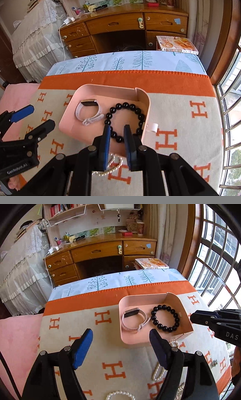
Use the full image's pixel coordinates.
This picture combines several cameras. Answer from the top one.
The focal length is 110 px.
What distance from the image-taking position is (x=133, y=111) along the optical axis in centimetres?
23.2

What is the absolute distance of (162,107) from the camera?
0.23 meters

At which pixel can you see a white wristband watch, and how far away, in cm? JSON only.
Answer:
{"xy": [90, 109], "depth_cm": 25.7}

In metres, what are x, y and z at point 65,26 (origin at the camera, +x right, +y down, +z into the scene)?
(-0.523, -0.704, 0.748)

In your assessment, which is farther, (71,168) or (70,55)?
(70,55)

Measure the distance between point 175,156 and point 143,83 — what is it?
0.22 m

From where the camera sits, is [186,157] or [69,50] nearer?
[186,157]

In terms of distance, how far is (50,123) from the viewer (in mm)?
127

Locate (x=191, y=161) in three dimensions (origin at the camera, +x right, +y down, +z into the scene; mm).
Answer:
(143, 124, 147)

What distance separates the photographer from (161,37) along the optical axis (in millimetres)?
562

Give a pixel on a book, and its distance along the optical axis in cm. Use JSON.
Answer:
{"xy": [176, 45], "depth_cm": 49.9}

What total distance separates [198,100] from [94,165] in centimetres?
26.1

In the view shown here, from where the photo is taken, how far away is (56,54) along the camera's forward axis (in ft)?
3.18

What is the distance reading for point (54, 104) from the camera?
11.82 inches

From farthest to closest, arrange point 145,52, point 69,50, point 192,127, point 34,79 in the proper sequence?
point 34,79 > point 69,50 > point 145,52 > point 192,127

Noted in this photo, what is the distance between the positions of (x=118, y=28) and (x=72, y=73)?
621 millimetres

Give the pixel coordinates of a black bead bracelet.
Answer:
(125, 105)

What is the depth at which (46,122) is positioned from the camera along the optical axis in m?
0.12

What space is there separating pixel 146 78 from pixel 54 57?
3.887 ft

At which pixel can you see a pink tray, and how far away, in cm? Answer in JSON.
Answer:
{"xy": [109, 88], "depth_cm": 23.3}

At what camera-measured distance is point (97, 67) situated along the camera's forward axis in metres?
0.35
